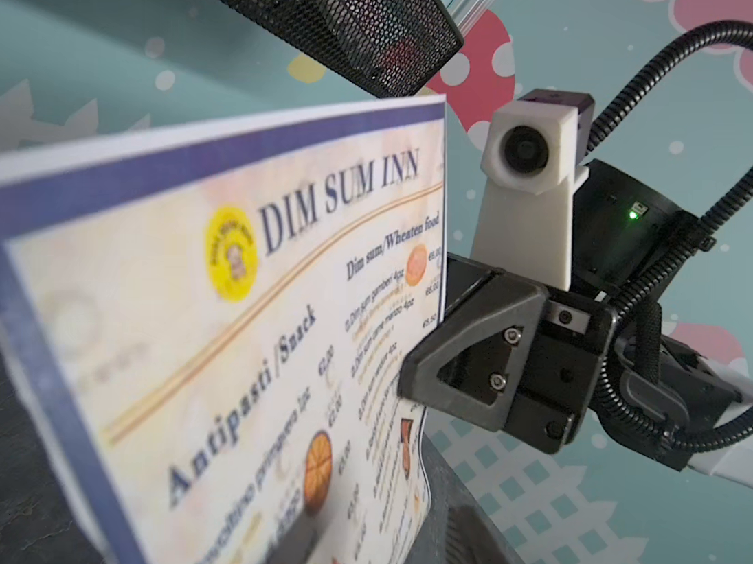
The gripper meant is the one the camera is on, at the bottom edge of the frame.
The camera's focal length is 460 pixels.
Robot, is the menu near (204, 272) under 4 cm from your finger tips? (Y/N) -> N.
